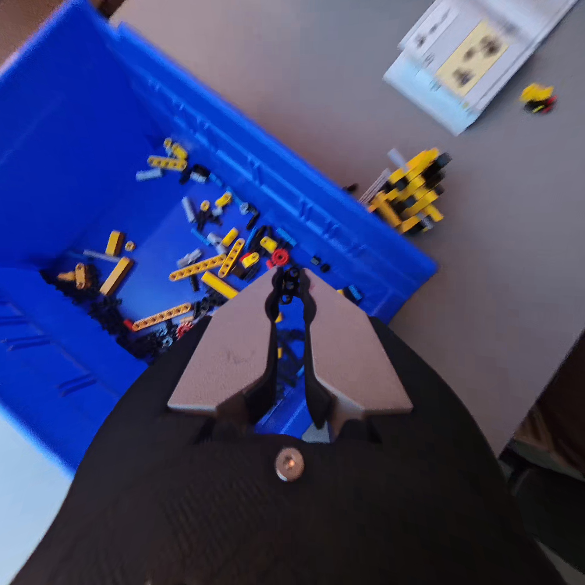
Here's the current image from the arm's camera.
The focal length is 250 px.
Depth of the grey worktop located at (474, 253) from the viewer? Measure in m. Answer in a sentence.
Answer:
The grey worktop located at (474, 253) sits 0.242 m from the camera.
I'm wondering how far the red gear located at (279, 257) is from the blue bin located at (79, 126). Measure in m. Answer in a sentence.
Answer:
The red gear located at (279, 257) lies at a distance from the blue bin located at (79, 126) of about 0.188 m.
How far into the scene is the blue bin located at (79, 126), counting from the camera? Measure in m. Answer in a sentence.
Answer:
The blue bin located at (79, 126) appears at a camera distance of 0.193 m.
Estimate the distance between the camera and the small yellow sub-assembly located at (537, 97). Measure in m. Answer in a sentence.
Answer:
From the lens, the small yellow sub-assembly located at (537, 97) is about 0.246 m away.
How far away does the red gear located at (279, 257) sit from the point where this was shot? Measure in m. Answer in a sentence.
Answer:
The red gear located at (279, 257) sits 0.238 m from the camera.
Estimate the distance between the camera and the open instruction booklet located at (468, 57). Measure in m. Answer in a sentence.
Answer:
Looking through the camera, the open instruction booklet located at (468, 57) is about 0.234 m away.
